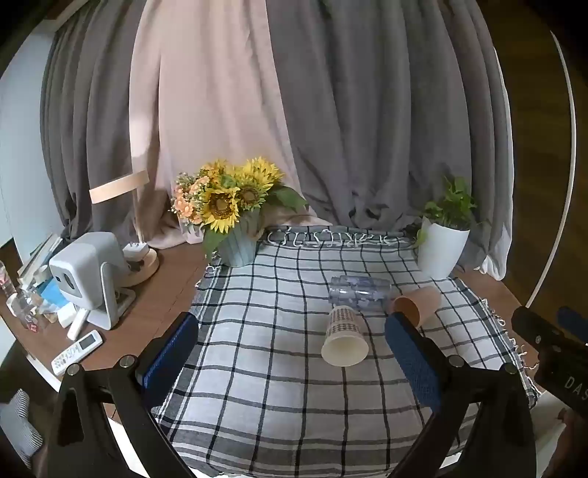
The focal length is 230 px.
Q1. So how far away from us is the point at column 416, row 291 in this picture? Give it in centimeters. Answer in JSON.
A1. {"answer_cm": 39.8}

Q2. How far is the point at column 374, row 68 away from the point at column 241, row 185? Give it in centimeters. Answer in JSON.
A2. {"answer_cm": 47.6}

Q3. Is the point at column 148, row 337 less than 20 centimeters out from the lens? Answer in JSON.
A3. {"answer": false}

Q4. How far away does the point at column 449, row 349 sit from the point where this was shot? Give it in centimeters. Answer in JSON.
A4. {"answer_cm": 32.6}

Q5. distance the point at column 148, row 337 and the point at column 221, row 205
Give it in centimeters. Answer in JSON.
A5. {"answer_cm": 31.8}

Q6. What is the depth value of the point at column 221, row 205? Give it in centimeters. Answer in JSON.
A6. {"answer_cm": 44.1}

